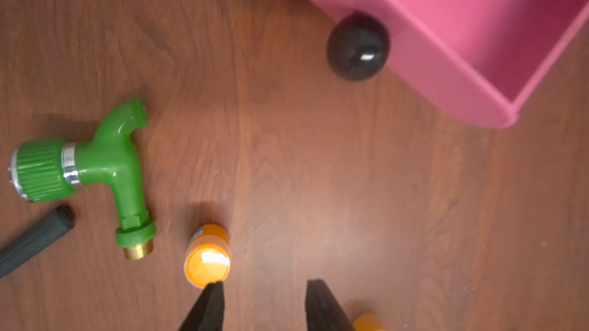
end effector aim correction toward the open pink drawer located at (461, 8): Right: 10.6 cm and up: 8.6 cm
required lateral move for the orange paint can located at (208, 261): Left
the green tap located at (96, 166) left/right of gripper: Left
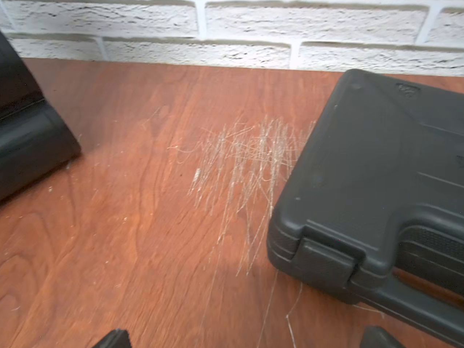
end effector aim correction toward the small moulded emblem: Right: 13.1 cm and up: 7.7 cm
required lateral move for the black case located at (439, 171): Right
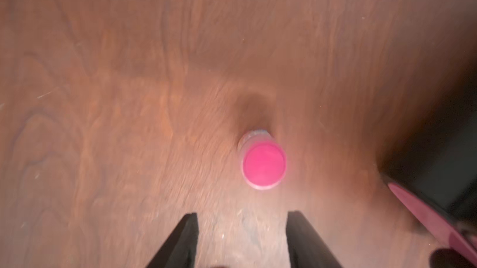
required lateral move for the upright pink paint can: Right
